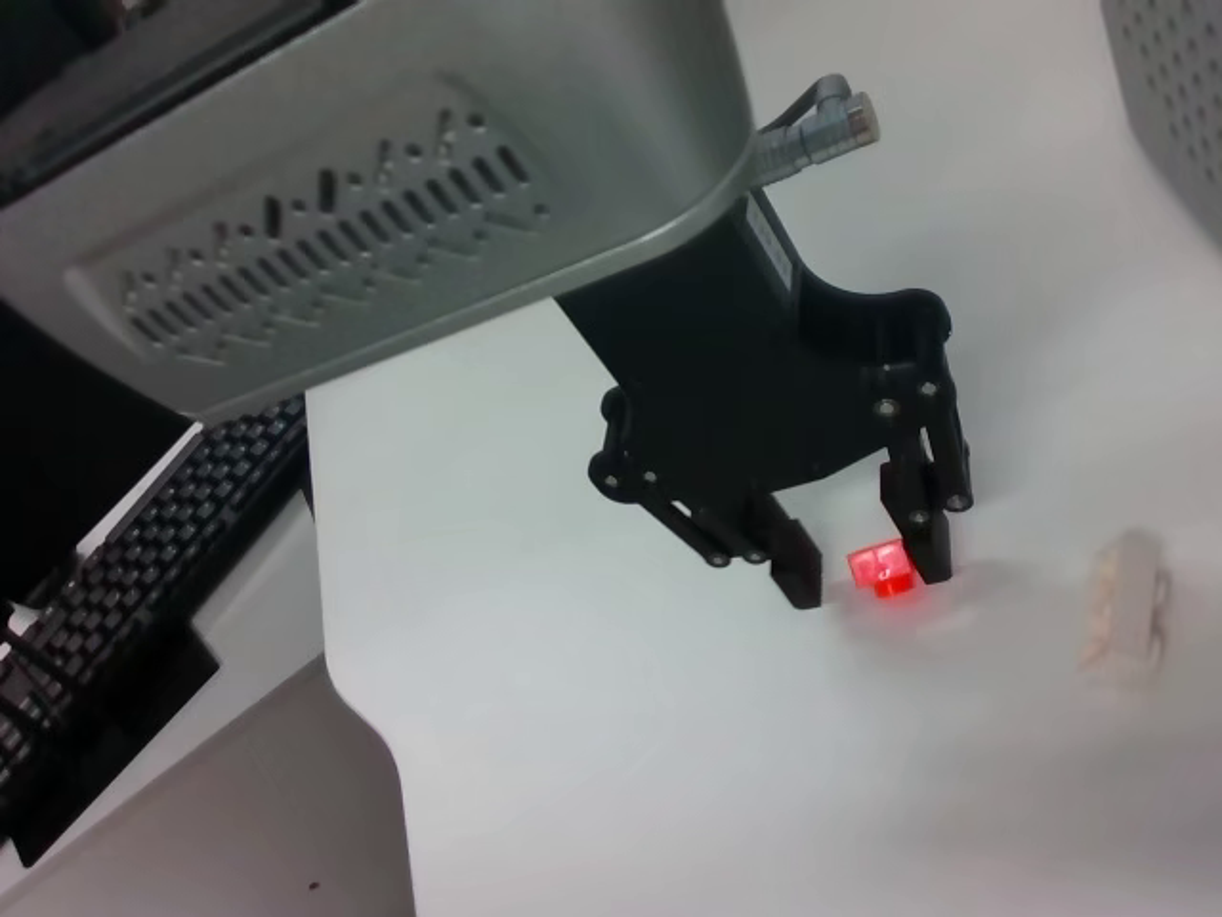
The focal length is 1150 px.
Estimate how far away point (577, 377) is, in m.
0.42
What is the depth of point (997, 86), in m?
0.40
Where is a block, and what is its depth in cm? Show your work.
Location: (883, 566)
Edge pixels: (875, 544), (890, 597)
Size in the image = sqrt((890 - 875)^2 + (597 - 544)^2) = 55 px
Physical size: about 1.5 cm
Distance = focal length * physical size / size in the image = 1150 * 1.5 / 55 = 31.4 cm
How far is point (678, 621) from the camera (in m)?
0.34
